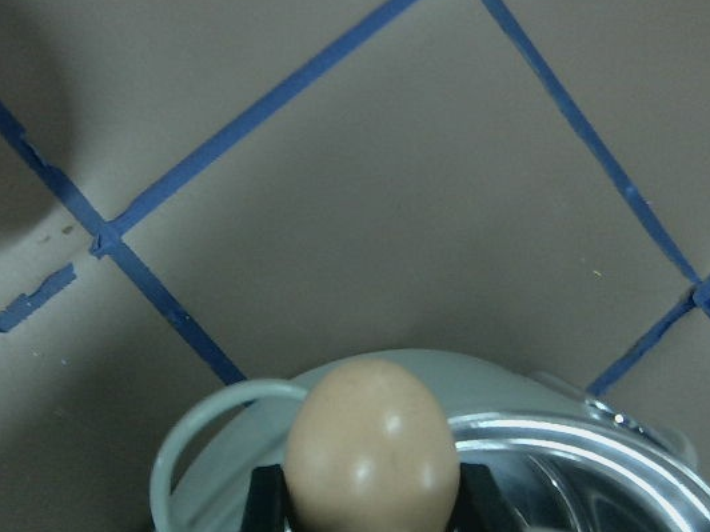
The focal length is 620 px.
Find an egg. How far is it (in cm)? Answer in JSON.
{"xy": [373, 464], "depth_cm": 13.9}
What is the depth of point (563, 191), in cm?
35.7
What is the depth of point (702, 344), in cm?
38.2
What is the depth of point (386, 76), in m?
0.330
